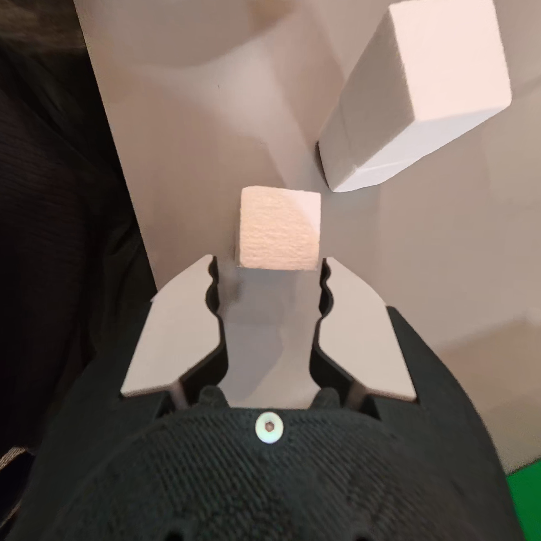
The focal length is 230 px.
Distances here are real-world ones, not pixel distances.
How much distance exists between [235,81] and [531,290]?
0.333m

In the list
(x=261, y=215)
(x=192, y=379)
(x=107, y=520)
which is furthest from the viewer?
(x=261, y=215)

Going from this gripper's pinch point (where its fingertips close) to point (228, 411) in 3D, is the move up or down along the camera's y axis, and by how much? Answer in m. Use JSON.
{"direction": "down", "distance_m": 0.040}

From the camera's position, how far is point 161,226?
0.576 ft

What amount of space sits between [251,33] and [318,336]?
241 millimetres

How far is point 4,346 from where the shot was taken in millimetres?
161

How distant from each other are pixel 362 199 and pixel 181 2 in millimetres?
210

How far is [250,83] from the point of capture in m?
0.184

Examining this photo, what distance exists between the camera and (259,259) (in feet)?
0.444

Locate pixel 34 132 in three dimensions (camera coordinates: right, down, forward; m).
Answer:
(-0.184, -0.108, 0.177)

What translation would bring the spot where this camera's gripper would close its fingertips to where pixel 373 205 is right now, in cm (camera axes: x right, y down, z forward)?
(9.1, -5.0, 5.4)

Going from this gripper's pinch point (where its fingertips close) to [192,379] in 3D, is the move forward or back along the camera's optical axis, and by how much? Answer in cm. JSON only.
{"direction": "back", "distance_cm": 8.1}

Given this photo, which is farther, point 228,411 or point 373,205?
point 373,205

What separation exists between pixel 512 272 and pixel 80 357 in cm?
41.6

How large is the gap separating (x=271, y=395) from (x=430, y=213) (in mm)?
213

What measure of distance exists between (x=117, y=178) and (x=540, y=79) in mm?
433

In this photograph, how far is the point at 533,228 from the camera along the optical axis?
22.1cm

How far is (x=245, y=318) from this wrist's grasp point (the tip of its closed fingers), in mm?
63

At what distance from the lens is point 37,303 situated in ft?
0.570

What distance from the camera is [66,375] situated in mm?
205

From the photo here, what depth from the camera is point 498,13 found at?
0.701 feet

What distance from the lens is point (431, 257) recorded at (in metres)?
0.207

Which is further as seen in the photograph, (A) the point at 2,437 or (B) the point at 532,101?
(B) the point at 532,101

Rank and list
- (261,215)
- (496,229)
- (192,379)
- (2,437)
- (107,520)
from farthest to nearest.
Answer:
(496,229) > (2,437) > (261,215) > (192,379) > (107,520)

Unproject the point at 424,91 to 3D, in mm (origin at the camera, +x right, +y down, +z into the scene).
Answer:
(64, -75, 95)

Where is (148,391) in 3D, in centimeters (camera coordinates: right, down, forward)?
(-3.3, 3.2, 6.1)

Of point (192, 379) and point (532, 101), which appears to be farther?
point (532, 101)
